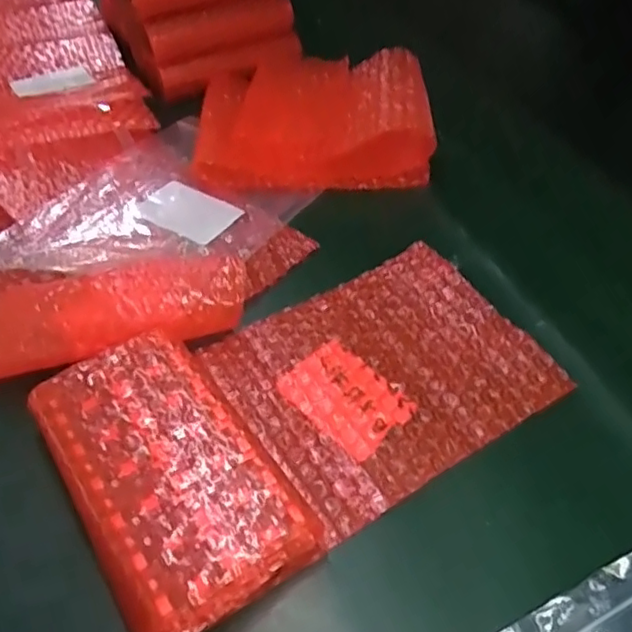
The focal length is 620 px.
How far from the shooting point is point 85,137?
49.1 centimetres

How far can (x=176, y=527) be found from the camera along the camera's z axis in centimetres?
27.5

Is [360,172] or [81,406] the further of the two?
[360,172]

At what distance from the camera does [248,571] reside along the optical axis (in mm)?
265

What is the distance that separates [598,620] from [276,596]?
143mm

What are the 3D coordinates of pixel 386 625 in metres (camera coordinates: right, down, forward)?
(0.031, 0.138, 0.276)

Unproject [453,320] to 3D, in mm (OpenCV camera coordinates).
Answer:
(87, 3, 392)

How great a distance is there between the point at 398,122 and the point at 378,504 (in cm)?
29.2

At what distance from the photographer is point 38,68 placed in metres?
0.617

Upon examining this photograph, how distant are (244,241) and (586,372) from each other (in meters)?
0.239

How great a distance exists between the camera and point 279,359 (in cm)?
37.1

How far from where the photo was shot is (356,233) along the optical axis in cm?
52.3

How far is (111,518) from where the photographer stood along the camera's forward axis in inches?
11.03

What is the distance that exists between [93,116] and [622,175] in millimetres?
1501

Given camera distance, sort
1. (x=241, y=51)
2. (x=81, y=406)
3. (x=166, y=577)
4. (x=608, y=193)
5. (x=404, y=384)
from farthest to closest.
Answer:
(x=608, y=193) → (x=241, y=51) → (x=404, y=384) → (x=81, y=406) → (x=166, y=577)

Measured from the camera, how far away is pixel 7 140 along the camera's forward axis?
473 millimetres

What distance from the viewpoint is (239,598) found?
269mm

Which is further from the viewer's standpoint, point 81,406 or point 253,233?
point 253,233

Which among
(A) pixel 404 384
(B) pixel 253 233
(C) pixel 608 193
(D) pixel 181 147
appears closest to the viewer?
(A) pixel 404 384

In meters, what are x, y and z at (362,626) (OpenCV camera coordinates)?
(0.021, 0.138, 0.276)

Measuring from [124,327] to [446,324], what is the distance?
0.640 ft

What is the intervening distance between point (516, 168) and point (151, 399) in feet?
5.625

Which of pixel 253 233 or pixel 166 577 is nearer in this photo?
pixel 166 577
